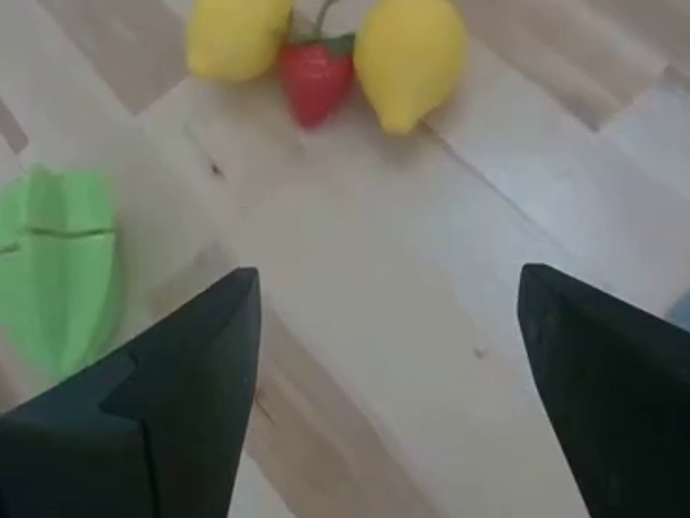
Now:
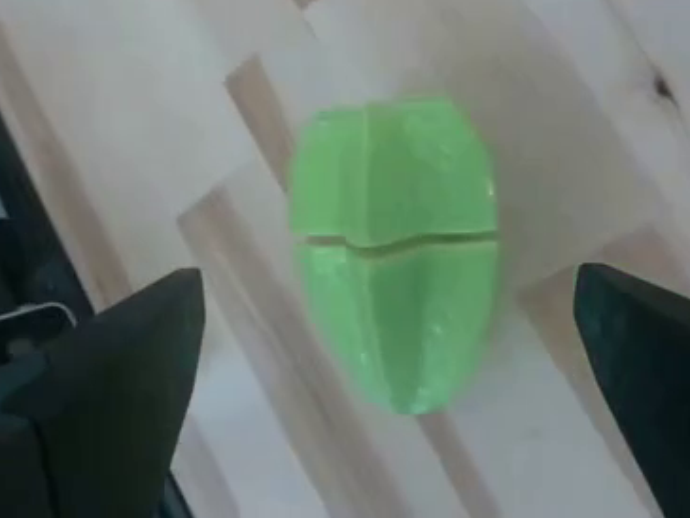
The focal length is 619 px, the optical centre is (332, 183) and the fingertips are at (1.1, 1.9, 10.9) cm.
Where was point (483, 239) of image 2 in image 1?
[101, 233]
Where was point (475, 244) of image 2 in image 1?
[96, 237]
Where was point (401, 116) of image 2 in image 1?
[61, 177]
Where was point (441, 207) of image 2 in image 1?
[77, 217]
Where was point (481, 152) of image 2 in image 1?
[103, 193]
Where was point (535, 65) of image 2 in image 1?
[152, 167]
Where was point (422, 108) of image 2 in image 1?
[74, 172]
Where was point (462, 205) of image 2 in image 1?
[90, 217]
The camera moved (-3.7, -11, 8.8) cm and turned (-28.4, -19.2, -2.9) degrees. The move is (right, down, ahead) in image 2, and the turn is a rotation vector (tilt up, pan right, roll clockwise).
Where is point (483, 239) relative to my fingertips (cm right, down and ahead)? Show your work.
Same point in image 1: (101, 233)
Lens distortion: small
Corrected for the turn = (101, 233) rotated by (28.4, 19.2, 2.9) degrees = (318, -92)
Disparity in y = -92 − 239 = -331 px
Pixels from centre = -92 − 183 = -275 px
Depth = (focal length × move down − pixels from centre × move ahead) ÷ disparity = (619 × (-11) − (-275) × 8.8) ÷ (-331) = (-6809 − (-2420)) ÷ (-331) = -4389 ÷ (-331) = 13.3 cm
Right of the camera = (x − centre x) × depth ÷ focal length = (483 − 332) × 13.3 ÷ 619 = 3.2 cm
Down from the camera = (y − centre y) × depth ÷ focal length = (239 − 183) × 13.3 ÷ 619 = 1.2 cm
Offset = (right, down, depth) − fingertips = (3.2, 1.2, 13.3) − (1.1, 1.9, 10.9) = (2.1, -0.7, 2.4) cm
Is that point where the fingertips would close? no
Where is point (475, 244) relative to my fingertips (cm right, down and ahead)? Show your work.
Same point in image 1: (96, 237)
Lens distortion: small
Corrected for the turn = (96, 237) rotated by (28.4, 19.2, 2.9) degrees = (313, -88)
Disparity in y = -88 − 244 = -332 px
Pixels from centre = -88 − 183 = -271 px
Depth = (focal length × move down − pixels from centre × move ahead) ÷ disparity = (619 × (-11) − (-271) × 8.8) ÷ (-332) = (-6809 − (-2384.8)) ÷ (-332) = -4424.2 ÷ (-332) = 13.3 cm
Right of the camera = (x − centre x) × depth ÷ focal length = (475 − 332) × 13.3 ÷ 619 = 3.1 cm
Down from the camera = (y − centre y) × depth ÷ focal length = (244 − 183) × 13.3 ÷ 619 = 1.3 cm
Offset = (right, down, depth) − fingertips = (3.1, 1.3, 13.3) − (1.1, 1.9, 10.9) = (2.0, -0.6, 2.4) cm
Is that point where the fingertips would close? no
